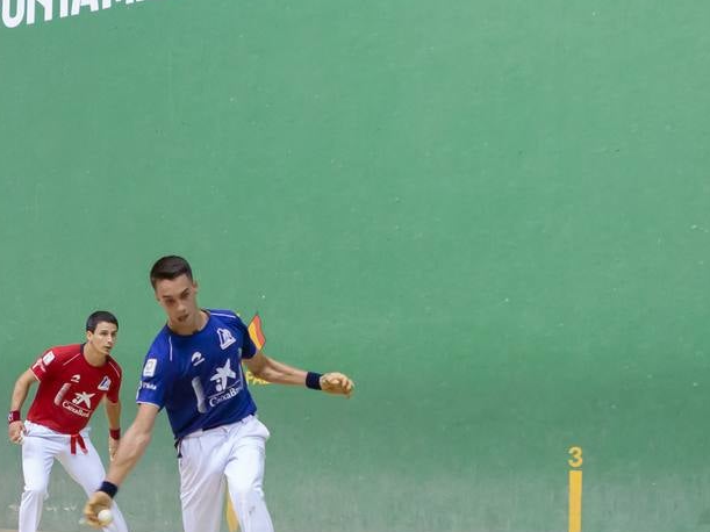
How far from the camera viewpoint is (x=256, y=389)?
43.2ft

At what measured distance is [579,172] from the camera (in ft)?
38.3

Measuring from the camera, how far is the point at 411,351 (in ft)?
40.6

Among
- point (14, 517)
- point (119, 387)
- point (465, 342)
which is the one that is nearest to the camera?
point (119, 387)

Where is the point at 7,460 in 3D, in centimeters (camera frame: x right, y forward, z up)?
(-301, 1461, -169)

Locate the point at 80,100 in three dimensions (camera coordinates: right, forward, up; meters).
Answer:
(-2.35, 14.46, 1.42)

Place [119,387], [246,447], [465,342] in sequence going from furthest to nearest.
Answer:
[465,342] → [119,387] → [246,447]

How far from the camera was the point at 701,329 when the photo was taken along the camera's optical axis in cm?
1114

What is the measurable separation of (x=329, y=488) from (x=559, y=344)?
2.18m

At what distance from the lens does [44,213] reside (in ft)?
47.8

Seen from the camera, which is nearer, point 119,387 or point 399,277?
point 119,387

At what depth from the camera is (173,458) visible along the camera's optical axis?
44.5 ft

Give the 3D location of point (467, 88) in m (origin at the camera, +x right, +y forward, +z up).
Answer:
(0.79, 12.23, 1.26)

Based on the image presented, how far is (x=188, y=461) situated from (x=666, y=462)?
183 inches

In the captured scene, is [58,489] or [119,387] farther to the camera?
[58,489]

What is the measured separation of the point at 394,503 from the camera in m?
12.4

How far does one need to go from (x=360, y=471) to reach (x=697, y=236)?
3060 millimetres

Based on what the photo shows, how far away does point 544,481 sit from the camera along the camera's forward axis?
11.7 metres

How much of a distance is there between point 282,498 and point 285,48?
3.46 m

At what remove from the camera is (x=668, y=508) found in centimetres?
1117

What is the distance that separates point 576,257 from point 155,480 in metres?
4.07

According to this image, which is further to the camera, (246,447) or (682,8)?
(682,8)

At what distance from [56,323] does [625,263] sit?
5.22 metres
